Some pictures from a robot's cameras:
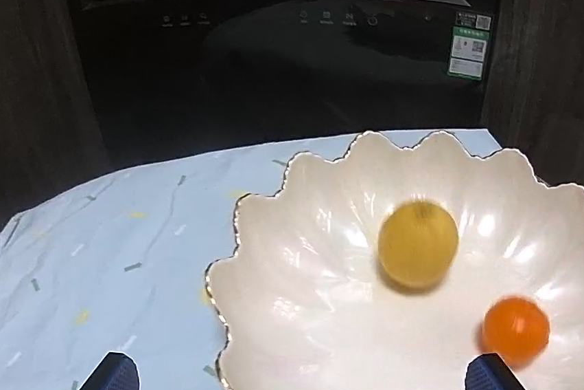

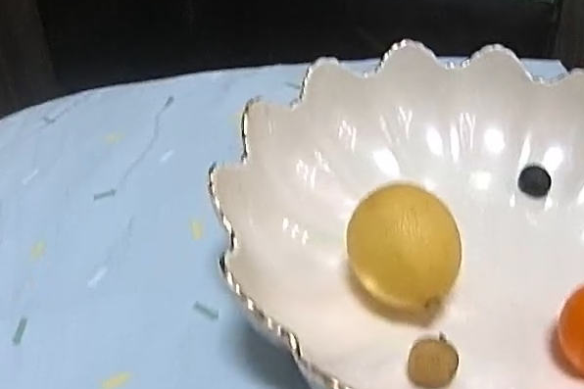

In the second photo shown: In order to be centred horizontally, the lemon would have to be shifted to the left.
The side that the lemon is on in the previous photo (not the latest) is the right.
